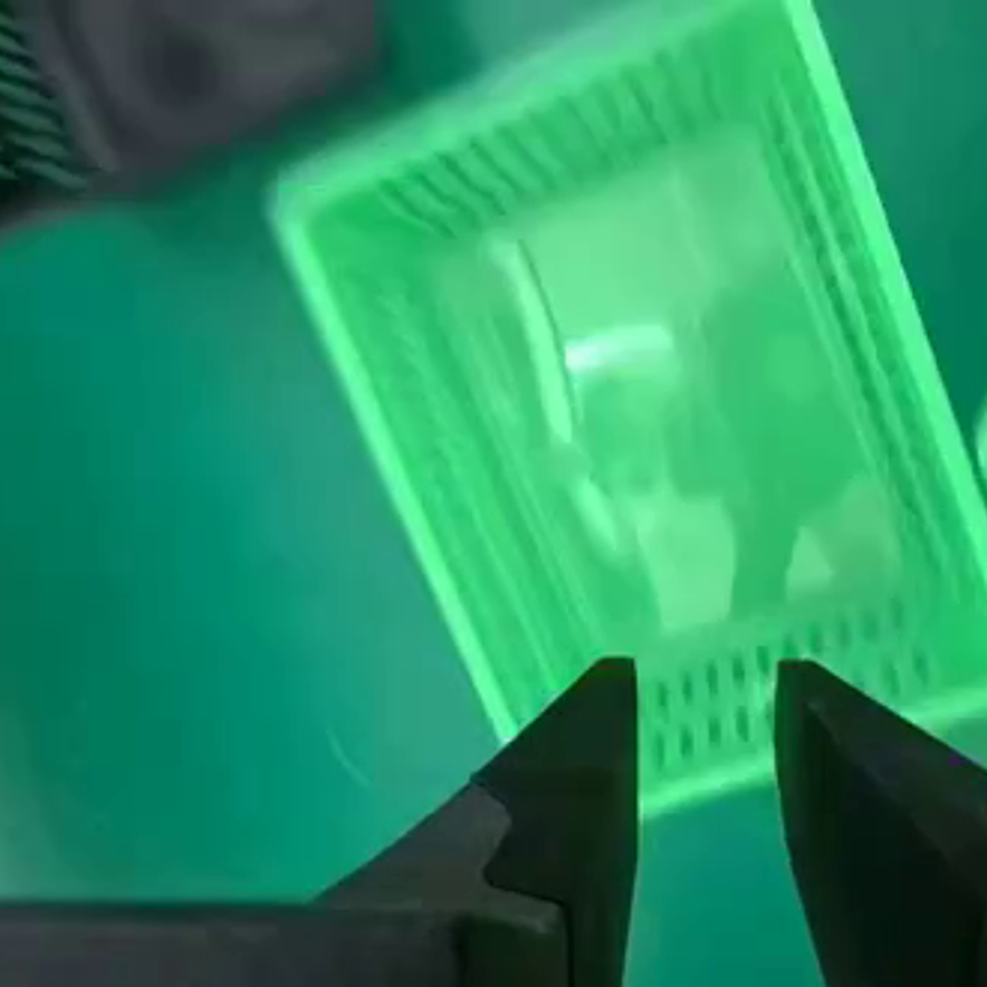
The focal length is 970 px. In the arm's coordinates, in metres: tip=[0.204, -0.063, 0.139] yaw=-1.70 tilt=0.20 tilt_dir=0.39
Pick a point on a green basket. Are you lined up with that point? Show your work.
Green basket: pixel (659, 450)
Spot straight below the gripper: (719, 519)
Gap right in the image ~ -0.016 m
Gap up in the image ~ 0.018 m
Image right, in the arm's axes = (cos(yaw), sin(yaw)) = (cos(-1.70), sin(-1.70)) = (-0.129, -0.992)
Image up, in the arm's axes = (-sin(yaw), cos(yaw)) = (0.992, -0.129)
Move = gap right * image right + gap up * image up = -0.016 * (-0.129, -0.992) + 0.018 * (0.992, -0.129) = (0.020, 0.014) m
Goal = tip + move = (0.204, -0.063) + (0.020, 0.014) = (0.224, -0.049) m
Length of the move = sqrt(0.020**2 + 0.014**2) = 0.024 m
Lined up (within 0.02 m)? 0.024 >= 0.02, so no
